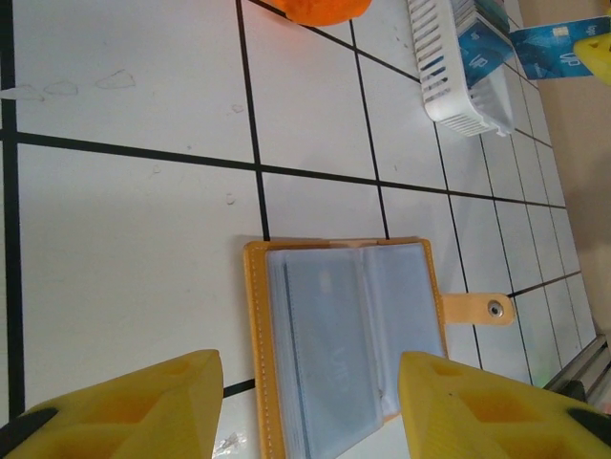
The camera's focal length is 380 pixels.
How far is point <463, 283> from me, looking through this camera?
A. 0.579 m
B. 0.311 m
B.
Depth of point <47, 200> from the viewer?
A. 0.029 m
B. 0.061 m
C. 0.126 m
C.
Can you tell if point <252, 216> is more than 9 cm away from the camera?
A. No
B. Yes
B.
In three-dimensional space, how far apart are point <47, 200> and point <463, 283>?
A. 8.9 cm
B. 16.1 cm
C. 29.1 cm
C.
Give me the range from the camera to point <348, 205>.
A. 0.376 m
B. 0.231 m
B.
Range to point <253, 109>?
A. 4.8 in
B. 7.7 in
B.
